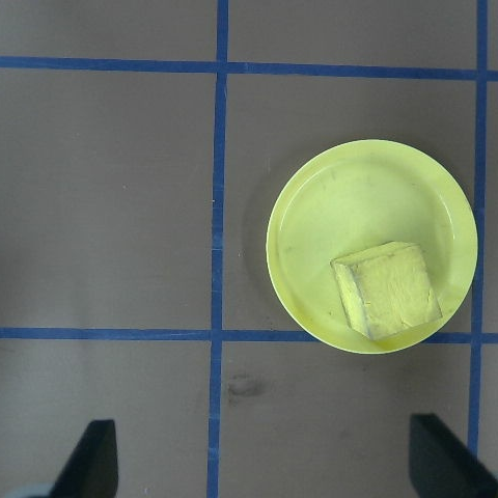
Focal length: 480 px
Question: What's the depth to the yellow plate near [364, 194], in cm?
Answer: 42.7 centimetres

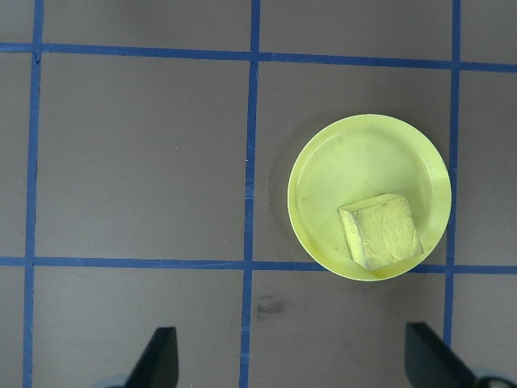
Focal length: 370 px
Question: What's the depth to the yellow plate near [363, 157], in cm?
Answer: 42.8 centimetres

